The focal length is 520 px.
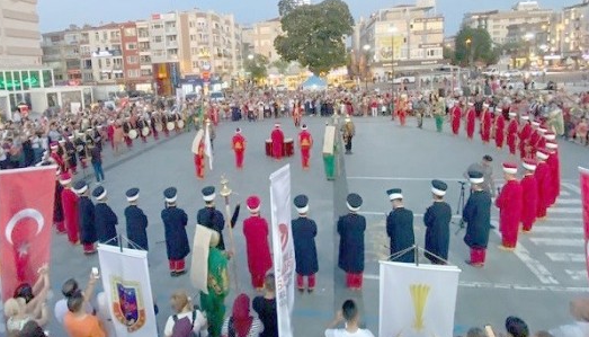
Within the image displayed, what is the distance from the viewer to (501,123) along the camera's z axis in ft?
63.1

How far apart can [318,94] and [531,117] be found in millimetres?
19046

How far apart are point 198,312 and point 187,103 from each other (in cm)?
2843

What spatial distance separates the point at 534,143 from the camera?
577 inches

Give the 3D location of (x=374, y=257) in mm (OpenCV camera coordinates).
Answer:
(1386, 1552, 9170)

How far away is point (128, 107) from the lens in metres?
29.0

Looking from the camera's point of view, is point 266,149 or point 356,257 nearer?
point 356,257

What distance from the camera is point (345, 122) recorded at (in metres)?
19.2

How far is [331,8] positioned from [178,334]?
5251 cm

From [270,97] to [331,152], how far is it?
2182 cm

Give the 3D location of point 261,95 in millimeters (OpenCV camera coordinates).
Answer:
(-2390, -5306, 37672)

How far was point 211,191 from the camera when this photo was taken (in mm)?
7730

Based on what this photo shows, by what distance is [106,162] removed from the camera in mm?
19005

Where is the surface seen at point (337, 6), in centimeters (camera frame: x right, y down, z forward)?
(430, -1649, 5338)

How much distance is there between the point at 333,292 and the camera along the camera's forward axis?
25.3 ft

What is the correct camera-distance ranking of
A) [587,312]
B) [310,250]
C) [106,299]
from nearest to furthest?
[587,312], [106,299], [310,250]

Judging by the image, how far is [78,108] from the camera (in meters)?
34.1

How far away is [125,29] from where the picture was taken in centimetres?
7864

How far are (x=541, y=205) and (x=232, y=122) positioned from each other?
22.7 meters

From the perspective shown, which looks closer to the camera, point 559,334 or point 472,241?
point 559,334

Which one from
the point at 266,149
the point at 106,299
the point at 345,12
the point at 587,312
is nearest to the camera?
the point at 587,312

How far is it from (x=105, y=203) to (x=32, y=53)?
6299 centimetres

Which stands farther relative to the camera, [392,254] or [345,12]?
[345,12]
